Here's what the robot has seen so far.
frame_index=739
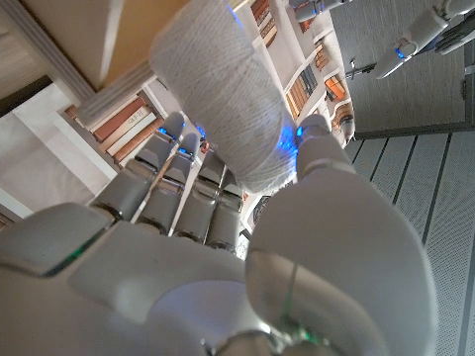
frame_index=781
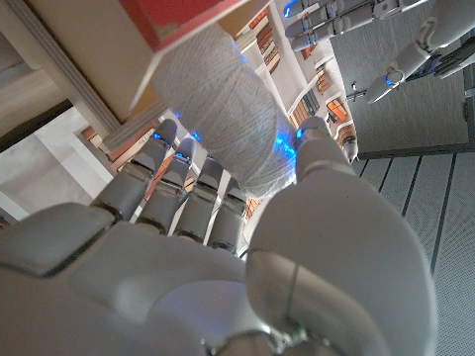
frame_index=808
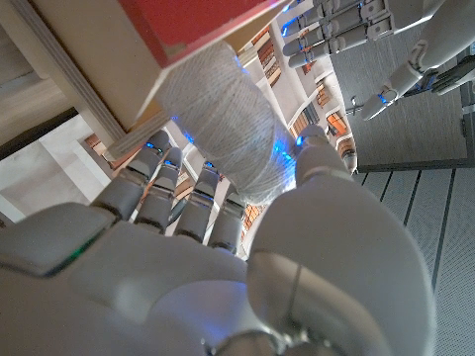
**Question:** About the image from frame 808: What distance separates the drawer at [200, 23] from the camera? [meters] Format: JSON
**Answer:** {"answer_m": 0.07}

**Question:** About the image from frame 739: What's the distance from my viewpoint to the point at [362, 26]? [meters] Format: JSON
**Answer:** {"answer_m": 1.70}

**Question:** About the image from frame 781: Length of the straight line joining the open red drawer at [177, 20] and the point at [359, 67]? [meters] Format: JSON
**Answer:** {"answer_m": 2.18}

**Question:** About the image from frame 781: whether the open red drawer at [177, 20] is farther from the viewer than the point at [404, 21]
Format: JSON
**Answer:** {"answer": false}

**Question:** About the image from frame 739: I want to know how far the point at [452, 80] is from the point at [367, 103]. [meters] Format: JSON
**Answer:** {"answer_m": 0.53}

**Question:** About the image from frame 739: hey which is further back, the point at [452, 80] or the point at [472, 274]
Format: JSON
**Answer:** {"answer": "point at [452, 80]"}

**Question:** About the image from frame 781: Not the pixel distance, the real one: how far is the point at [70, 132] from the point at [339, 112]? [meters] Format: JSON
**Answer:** {"answer_m": 1.05}

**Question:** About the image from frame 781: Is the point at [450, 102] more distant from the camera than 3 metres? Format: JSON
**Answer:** {"answer": false}

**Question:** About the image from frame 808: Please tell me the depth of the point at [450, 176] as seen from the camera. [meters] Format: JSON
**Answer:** {"answer_m": 1.75}

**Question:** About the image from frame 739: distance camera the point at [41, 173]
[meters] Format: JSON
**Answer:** {"answer_m": 0.37}

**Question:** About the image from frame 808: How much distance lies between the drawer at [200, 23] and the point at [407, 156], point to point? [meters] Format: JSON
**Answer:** {"answer_m": 2.40}

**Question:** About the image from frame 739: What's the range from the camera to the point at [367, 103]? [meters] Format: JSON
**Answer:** {"answer_m": 2.02}

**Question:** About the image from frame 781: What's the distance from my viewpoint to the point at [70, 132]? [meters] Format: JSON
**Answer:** {"answer_m": 0.41}

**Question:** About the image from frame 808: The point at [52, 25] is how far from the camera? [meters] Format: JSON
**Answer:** {"answer_m": 0.12}

